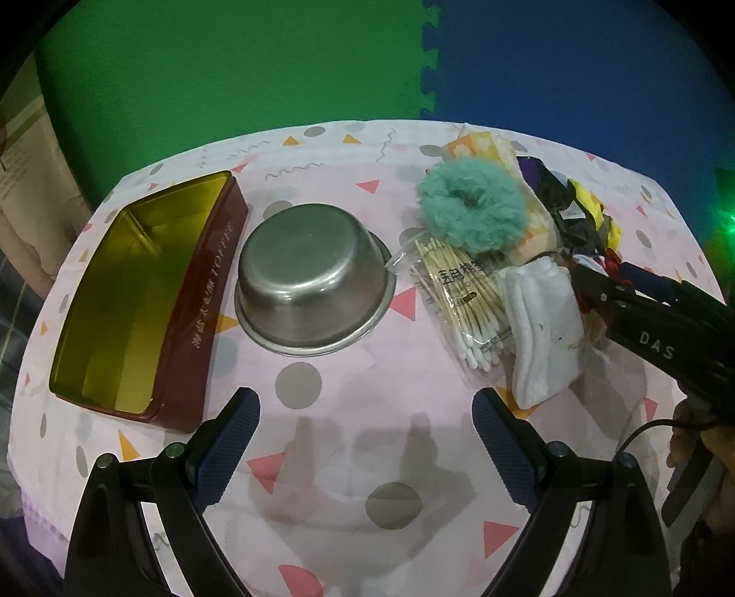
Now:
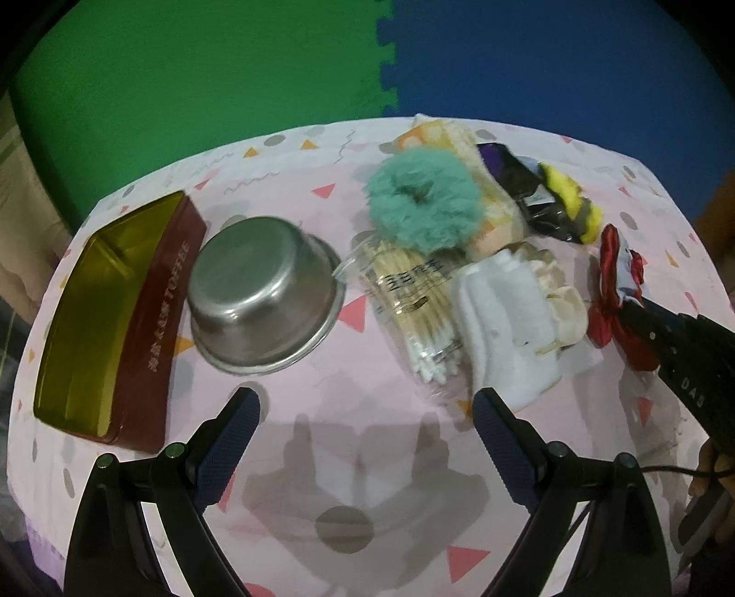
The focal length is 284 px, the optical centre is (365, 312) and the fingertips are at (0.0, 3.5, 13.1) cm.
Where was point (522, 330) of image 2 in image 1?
[559, 327]
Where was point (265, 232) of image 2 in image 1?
[325, 219]
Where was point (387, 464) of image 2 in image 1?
[434, 445]
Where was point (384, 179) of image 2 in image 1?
[437, 182]
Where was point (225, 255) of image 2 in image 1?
[283, 237]
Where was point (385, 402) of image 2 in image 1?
[434, 387]
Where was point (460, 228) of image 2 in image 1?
[507, 233]
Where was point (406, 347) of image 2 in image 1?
[455, 336]
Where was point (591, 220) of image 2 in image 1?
[611, 235]
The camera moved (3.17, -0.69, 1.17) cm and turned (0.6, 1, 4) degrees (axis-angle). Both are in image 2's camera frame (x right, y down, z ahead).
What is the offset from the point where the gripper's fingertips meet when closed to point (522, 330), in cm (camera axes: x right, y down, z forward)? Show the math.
Same point in image 1: (559, 327)
Lens distortion: too large to triangulate
Depth by eye ≈ 13.4 cm
Right of the camera ≈ 8.3 cm
Down from the camera ≈ 1.0 cm
Offset = (right, down, depth) - fingertips = (8.3, 1.0, 13.4) - (0.0, 3.5, 13.1) = (8.3, -2.5, 0.3) cm
Is that point where the fingertips would close? no
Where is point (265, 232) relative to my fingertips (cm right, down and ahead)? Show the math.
Same point in image 1: (325, 219)
Lens distortion: too large to triangulate
Depth by eye ≈ 18.0 cm
Right of the camera ≈ -6.8 cm
Down from the camera ≈ -5.4 cm
Offset = (right, down, depth) - fingertips = (-6.8, -5.4, 18.0) - (0.0, 3.5, 13.1) = (-6.8, -8.9, 4.9) cm
Is that point where the fingertips would close? no
